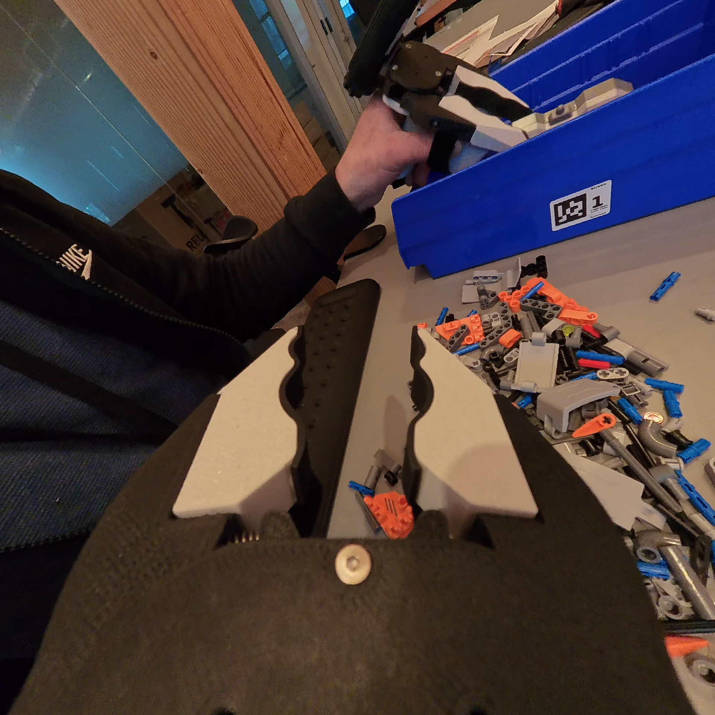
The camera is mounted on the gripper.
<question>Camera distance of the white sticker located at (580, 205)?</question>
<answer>9.7 inches</answer>
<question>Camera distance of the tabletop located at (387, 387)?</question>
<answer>10.9 inches</answer>
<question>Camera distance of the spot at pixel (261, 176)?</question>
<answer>23.1 inches</answer>
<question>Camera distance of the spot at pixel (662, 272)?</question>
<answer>8.5 inches</answer>
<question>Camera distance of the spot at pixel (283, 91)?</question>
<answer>142.1 inches</answer>
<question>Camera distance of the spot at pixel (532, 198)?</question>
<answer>9.7 inches</answer>
